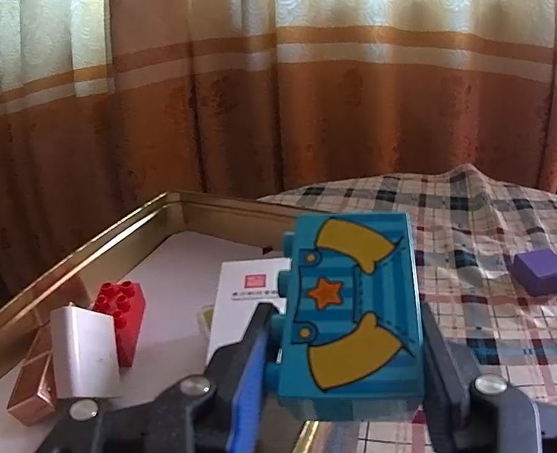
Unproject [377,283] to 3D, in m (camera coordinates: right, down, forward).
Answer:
(0.028, 0.017, 0.107)

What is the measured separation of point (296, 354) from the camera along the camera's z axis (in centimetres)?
9.7

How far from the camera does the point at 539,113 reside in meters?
0.540

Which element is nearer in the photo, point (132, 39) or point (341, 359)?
point (341, 359)

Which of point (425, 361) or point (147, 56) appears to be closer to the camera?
point (425, 361)

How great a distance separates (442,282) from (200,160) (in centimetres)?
60.2

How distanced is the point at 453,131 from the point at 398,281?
0.593m

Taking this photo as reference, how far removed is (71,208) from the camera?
93.5 cm

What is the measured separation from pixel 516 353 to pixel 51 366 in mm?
276

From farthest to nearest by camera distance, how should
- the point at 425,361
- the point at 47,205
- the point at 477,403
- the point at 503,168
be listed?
the point at 47,205, the point at 503,168, the point at 425,361, the point at 477,403

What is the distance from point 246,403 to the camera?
0.081 m

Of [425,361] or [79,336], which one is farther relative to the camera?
[79,336]

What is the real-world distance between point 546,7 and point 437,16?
203 mm

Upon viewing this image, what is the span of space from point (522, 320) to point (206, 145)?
0.660 m

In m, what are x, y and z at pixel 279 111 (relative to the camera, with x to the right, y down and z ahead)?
(-0.002, -0.210, 0.684)

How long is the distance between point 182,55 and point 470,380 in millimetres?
732

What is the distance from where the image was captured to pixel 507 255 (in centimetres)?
29.1

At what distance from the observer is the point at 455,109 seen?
58.3cm

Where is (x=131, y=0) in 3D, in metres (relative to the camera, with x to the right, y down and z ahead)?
(-0.281, -0.395, 0.567)

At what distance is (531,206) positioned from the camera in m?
0.351

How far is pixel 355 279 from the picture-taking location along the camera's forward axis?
109mm

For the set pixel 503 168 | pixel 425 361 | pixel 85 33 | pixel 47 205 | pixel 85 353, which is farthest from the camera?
pixel 47 205

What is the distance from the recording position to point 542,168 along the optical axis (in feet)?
1.866
